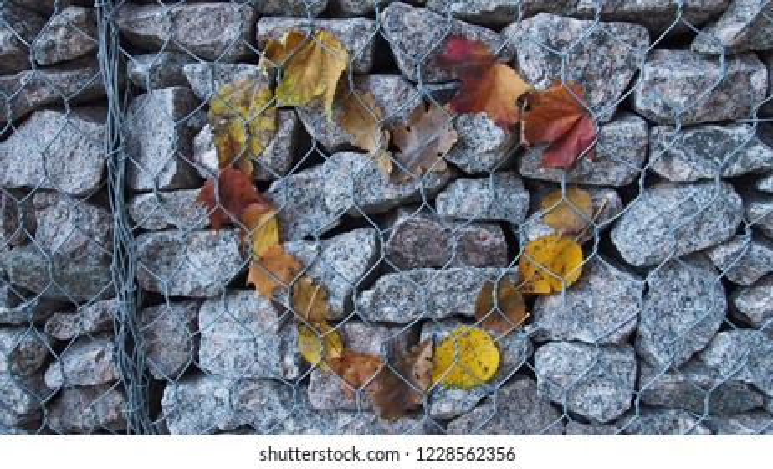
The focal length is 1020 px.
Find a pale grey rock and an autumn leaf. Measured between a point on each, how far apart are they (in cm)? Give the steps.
Pale grey rock: pixel (676, 221), depth: about 102.8 cm
Autumn leaf: pixel (241, 121), depth: about 106.9 cm
Difference in the image plane: about 45.5 cm
Depth difference = 106.9 - 102.8 = 4.1 cm
Total distance = sqrt(difference in the image plane^2 + depth difference^2) = sqrt(45.5^2 + 4.1^2) = 45.7 cm
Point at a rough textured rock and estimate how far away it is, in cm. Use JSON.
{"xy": [581, 56], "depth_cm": 102.2}
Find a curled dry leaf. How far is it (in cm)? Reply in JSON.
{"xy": [404, 382], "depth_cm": 108.5}
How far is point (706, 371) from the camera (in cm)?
105.3
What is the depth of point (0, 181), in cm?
112.5
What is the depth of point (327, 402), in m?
1.103
